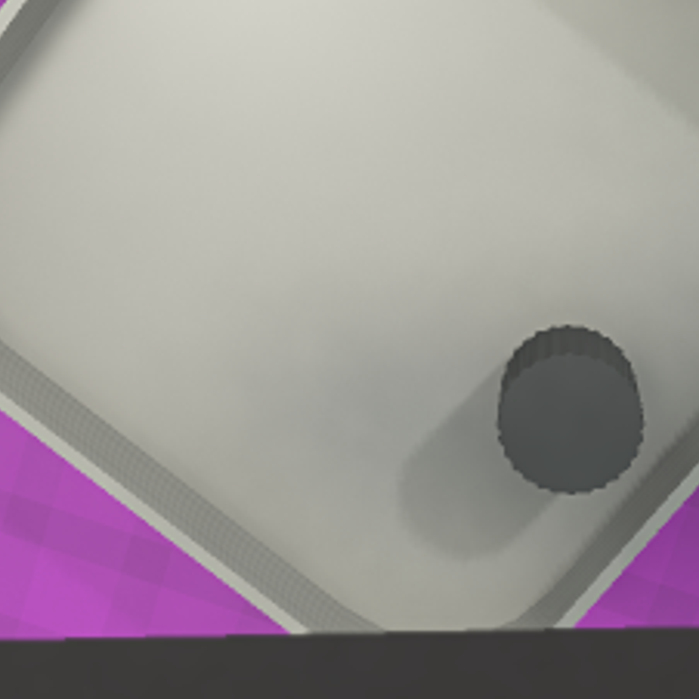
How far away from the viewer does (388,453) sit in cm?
21.9

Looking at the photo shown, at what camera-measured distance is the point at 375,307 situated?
0.212 meters

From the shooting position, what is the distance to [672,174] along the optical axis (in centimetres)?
19.7

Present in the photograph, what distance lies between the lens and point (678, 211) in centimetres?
19.9

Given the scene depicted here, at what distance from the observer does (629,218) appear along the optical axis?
0.201 meters

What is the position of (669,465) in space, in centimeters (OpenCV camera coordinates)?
(5.4, 1.9, 20.7)

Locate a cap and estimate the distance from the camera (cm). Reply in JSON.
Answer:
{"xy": [570, 409], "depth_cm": 19.3}

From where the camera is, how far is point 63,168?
214 millimetres

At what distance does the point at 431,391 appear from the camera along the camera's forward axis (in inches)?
8.43

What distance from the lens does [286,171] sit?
0.208 metres

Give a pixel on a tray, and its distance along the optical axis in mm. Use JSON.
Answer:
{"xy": [378, 180], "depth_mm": 206}
